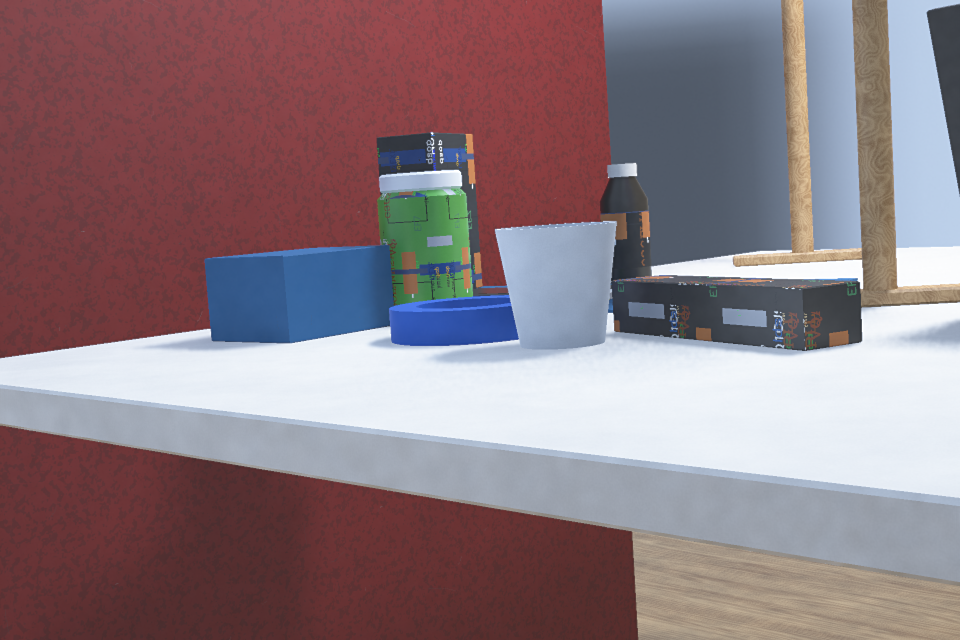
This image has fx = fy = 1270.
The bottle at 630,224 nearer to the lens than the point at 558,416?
No

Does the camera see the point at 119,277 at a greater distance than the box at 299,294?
Yes

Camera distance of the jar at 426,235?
Maybe 3 feet.

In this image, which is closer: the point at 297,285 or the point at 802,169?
That's the point at 297,285.

